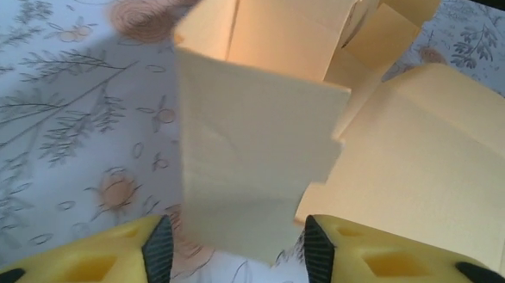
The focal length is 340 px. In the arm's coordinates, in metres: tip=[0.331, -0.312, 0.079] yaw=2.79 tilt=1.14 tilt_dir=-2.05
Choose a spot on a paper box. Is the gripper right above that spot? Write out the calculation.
Paper box: pixel (268, 75)
Going straight down, the gripper lands at: (199, 279)
Error right in the image ~ -0.004 m
Error up in the image ~ 0.019 m
Image right, in the arm's axes = (cos(yaw), sin(yaw)) = (cos(2.79), sin(2.79)) = (-0.939, 0.344)
Image up, in the arm's axes = (-sin(yaw), cos(yaw)) = (-0.344, -0.939)
Move = error right * image right + error up * image up = -0.004 * (-0.939, 0.344) + 0.019 * (-0.344, -0.939) = (-0.003, -0.019) m
New position = tip + move = (0.331, -0.312) + (-0.003, -0.019) = (0.328, -0.331) m
Distance to move = sqrt((-0.003)**2 + (-0.019)**2) = 0.019 m
Lined up (within 0.02 m)? 0.019 < 0.02, so yes
